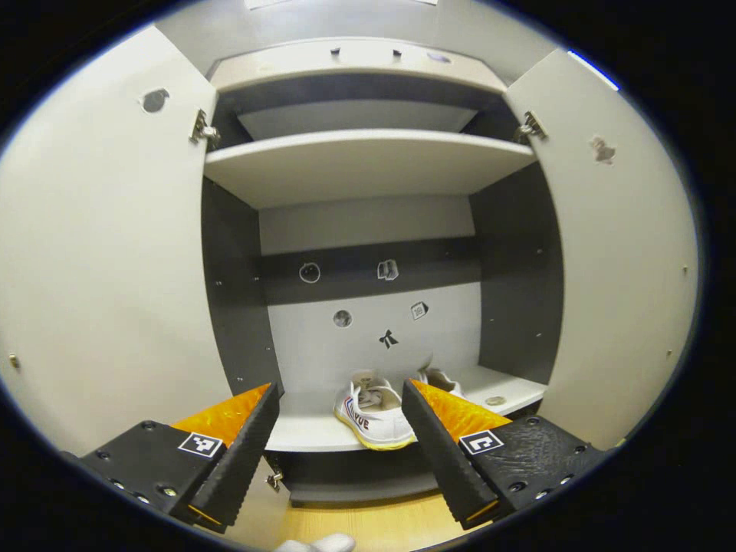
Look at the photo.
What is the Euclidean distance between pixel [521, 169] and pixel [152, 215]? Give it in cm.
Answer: 48.4 cm
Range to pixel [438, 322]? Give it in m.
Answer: 0.524 m
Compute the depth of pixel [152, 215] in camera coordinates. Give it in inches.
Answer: 5.3 in
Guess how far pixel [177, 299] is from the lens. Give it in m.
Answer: 0.167 m
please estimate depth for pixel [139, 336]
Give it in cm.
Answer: 11.1 cm
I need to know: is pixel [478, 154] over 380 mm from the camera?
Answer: Nope
